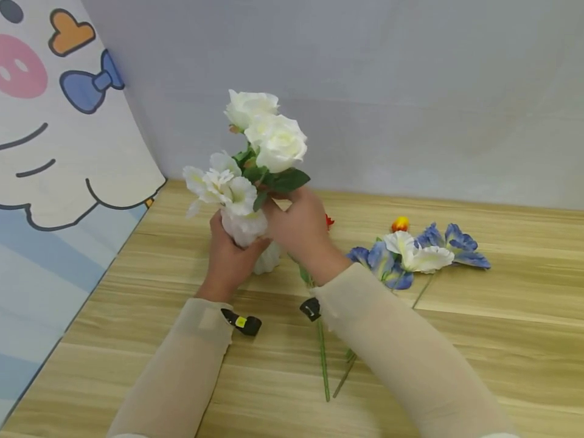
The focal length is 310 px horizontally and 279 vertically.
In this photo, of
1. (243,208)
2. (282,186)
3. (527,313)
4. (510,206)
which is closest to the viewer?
(282,186)

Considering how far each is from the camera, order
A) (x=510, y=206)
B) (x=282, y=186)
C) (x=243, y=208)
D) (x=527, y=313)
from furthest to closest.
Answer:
(x=510, y=206) > (x=527, y=313) > (x=243, y=208) > (x=282, y=186)

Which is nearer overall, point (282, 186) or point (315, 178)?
point (282, 186)

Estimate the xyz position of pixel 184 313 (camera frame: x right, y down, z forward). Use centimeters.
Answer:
(-15.3, 14.9, 45.6)

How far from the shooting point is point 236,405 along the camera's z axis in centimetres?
46.9

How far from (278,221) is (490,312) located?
1.380 ft

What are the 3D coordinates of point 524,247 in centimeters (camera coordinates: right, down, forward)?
(47.4, 6.4, 59.8)

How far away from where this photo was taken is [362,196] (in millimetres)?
697

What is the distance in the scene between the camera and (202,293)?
48.8 centimetres

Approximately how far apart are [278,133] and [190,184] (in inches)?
8.01

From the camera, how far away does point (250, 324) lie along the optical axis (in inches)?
19.41

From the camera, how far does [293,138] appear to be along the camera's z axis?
0.330 m

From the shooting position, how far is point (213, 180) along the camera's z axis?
16.63 inches

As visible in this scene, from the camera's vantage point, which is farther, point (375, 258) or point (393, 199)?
point (393, 199)

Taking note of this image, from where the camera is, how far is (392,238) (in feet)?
1.889

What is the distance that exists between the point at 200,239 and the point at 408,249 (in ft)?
1.384

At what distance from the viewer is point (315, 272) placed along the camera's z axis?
0.371 metres

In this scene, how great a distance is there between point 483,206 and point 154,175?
2.535 ft

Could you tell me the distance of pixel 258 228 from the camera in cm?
46.2

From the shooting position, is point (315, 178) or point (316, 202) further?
point (315, 178)

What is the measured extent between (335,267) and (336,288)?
0.030m

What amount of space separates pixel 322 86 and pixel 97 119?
0.433 m

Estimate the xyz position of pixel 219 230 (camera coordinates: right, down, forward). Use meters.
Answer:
(-0.116, 0.020, 0.508)
